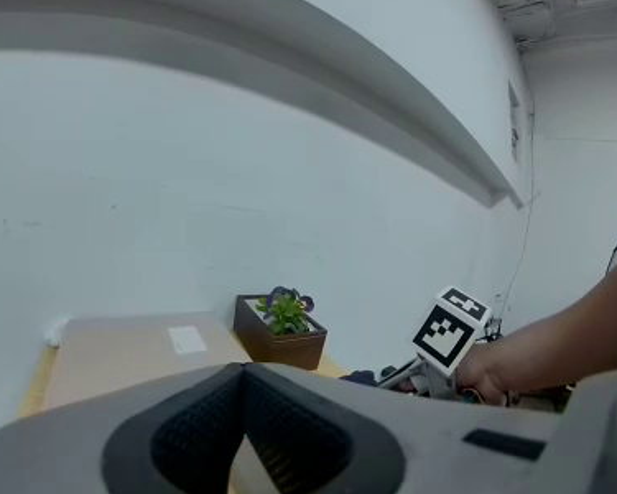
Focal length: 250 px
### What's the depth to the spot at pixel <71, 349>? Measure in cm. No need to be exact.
~26 centimetres.

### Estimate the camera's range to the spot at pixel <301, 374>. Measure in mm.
~98 millimetres.

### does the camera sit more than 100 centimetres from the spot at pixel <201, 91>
Nope.

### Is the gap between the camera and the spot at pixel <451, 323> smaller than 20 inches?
Yep.

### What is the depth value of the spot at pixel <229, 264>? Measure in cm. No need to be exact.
~55 centimetres.

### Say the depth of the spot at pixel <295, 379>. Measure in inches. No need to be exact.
~4 inches.

